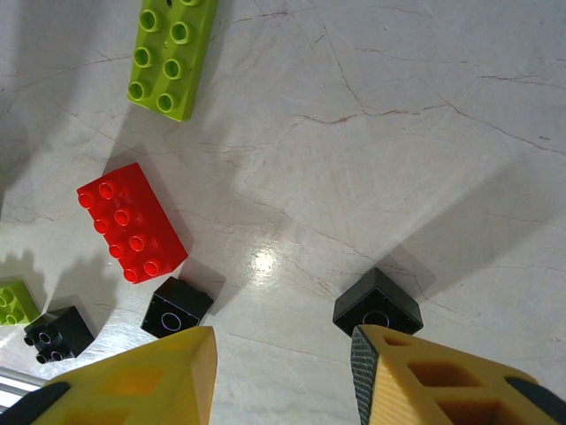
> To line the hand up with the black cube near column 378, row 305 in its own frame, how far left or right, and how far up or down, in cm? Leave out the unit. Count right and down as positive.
(4.7, 4.3)
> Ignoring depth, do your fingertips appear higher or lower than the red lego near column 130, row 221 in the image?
lower
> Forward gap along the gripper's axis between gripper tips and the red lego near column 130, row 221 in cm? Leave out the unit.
9.7
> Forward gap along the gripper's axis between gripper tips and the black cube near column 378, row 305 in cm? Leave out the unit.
6.5
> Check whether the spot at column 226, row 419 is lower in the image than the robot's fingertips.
yes
